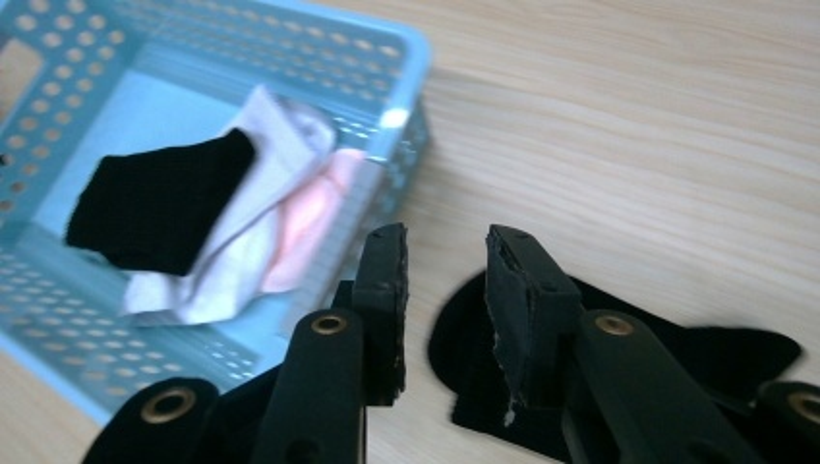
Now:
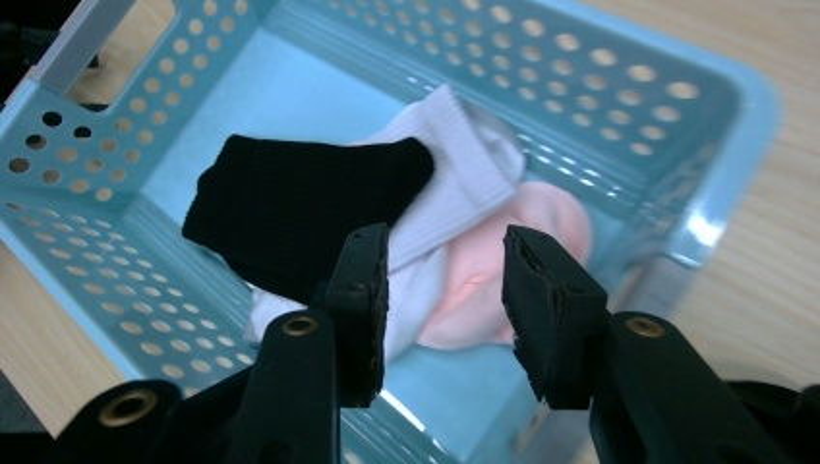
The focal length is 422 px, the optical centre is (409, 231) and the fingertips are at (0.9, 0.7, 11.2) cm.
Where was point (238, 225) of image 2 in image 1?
[109, 223]
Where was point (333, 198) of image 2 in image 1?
[179, 185]
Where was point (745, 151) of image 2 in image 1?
[411, 77]
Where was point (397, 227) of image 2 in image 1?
[233, 199]
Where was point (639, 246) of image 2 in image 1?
[383, 166]
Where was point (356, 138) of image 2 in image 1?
[201, 139]
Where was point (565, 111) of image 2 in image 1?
[354, 90]
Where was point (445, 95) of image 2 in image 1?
[260, 93]
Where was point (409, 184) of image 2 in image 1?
[237, 164]
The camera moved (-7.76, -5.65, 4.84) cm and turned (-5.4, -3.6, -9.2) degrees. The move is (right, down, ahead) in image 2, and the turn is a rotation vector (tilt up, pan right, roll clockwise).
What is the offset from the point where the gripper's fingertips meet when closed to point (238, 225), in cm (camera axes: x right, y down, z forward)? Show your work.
In image 1: (109, 223)
Lens distortion: small
With the camera's turn undone = (109, 223) rotated by (5.4, 3.6, 9.2) degrees = (152, 140)
Shift in x = 152 − 238 = -86 px
Pixels from centre = 152 − 409 = -257 px
Depth = (focal length × move right − pixels from centre × move ahead) ÷ shift = (422 × (-7.76) − (-257) × 4.84) ÷ (-86) = (-3274.72 − (-1243.88)) ÷ (-86) = -2030.84 ÷ (-86) = 23.6 cm
Right of the camera = (x − centre x) × depth ÷ focal length = (238 − 409) × 23.6 ÷ 422 = -9.6 cm
Down from the camera = (y − centre y) × depth ÷ focal length = (225 − 231) × 23.6 ÷ 422 = -0.3 cm
From the fingertips = (right, down, depth) − fingertips = (-9.6, -0.3, 23.6) − (0.9, 0.7, 11.2) = (-10.5, -1.0, 12.4) cm
Between the fingers? no
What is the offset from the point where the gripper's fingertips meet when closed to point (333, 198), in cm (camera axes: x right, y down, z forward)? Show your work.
In image 1: (179, 185)
Lens distortion: small
With the camera's turn undone = (179, 185) rotated by (5.4, 3.6, 9.2) degrees = (222, 113)
Shift in x = 222 − 333 = -111 px
Pixels from centre = 222 − 409 = -187 px
Depth = (focal length × move right − pixels from centre × move ahead) ÷ shift = (422 × (-7.76) − (-187) × 4.84) ÷ (-111) = (-3274.72 − (-905.08)) ÷ (-111) = -2369.64 ÷ (-111) = 21.3 cm
Right of the camera = (x − centre x) × depth ÷ focal length = (333 − 409) × 21.3 ÷ 422 = -3.8 cm
Down from the camera = (y − centre y) × depth ÷ focal length = (198 − 231) × 21.3 ÷ 422 = -1.7 cm
From the fingertips = (right, down, depth) − fingertips = (-3.8, -1.7, 21.3) − (0.9, 0.7, 11.2) = (-4.7, -2.4, 10.1) cm
Between the fingers? no
